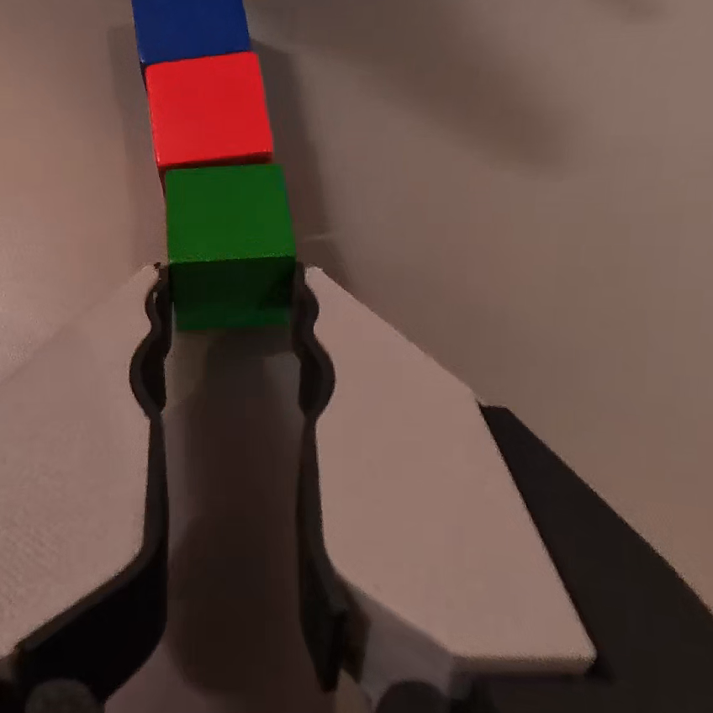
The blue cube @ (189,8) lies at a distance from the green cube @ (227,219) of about 5cm.
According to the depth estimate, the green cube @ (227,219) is 13cm from the camera.
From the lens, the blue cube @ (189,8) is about 15cm away.
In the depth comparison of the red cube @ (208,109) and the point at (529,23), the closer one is the red cube @ (208,109).
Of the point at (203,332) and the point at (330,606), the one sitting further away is the point at (203,332).
